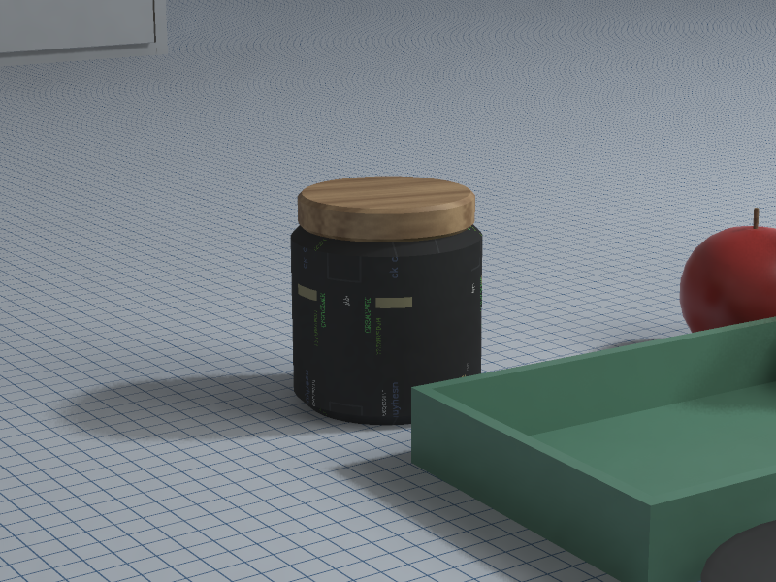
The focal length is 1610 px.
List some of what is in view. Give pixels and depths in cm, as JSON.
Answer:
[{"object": "jar", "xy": [383, 294], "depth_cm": 69.1}]

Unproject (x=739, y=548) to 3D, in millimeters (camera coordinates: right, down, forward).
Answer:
(117, 86, 537)

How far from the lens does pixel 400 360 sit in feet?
2.293

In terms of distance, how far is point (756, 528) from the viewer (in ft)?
1.808

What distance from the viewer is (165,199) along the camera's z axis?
3.968 ft

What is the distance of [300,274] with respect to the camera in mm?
712

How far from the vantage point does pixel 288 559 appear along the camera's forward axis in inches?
22.59

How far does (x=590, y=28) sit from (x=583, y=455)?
75.47 inches

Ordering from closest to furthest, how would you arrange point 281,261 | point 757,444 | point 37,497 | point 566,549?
point 566,549, point 37,497, point 757,444, point 281,261

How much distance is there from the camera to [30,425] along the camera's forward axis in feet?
2.345

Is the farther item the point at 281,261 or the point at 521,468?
the point at 281,261

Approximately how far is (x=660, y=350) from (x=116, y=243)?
46.2cm

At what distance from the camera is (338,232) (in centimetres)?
69.4

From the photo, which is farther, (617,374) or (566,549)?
(617,374)

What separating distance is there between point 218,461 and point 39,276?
0.348 meters

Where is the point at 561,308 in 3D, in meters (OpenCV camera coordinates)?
(0.097, 0.010, 0.900)

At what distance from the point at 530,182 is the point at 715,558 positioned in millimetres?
759

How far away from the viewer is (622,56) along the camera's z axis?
6.970ft
